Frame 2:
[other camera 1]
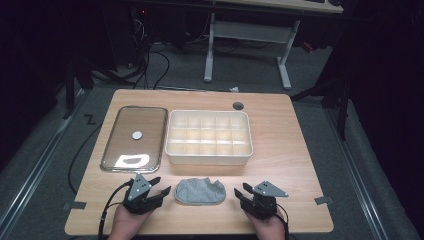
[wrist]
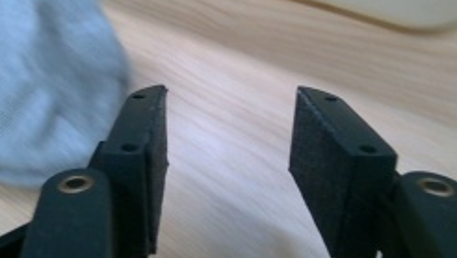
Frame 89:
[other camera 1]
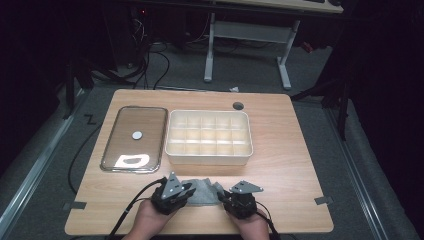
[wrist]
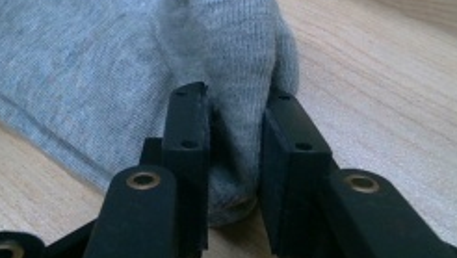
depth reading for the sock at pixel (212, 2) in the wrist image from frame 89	8 cm
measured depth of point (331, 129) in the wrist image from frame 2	8 cm
